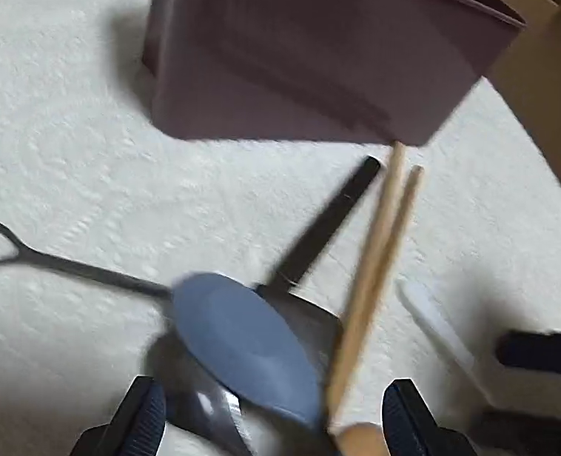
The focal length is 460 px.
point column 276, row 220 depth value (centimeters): 19.7
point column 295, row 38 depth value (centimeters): 17.6
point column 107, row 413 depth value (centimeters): 12.7
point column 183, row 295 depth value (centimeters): 14.4
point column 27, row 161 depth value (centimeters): 17.1
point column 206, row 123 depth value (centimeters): 20.4
